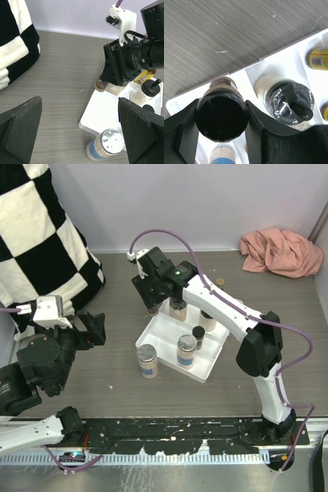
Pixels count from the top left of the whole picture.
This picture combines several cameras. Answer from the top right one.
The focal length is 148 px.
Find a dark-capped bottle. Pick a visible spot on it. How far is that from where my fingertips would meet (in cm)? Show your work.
Where the fingertips would meet: pixel (221, 101), depth: about 14.9 cm
Dark-capped bottle: pixel (222, 118), depth: about 11.1 cm
Ahead = object depth - fingertip depth = 11.1 - 14.9 = -3.8 cm
Right of the fingertips: about 0.1 cm
Down from the fingertips: about 0.8 cm
Straight-line distance = sqrt(ahead^2 + right^2 + down^2) = sqrt((-3.8)^2 + 0.1^2 + 0.8^2) = 3.9 cm
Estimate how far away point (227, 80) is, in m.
0.185
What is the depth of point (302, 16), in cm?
28.8
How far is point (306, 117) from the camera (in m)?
0.167
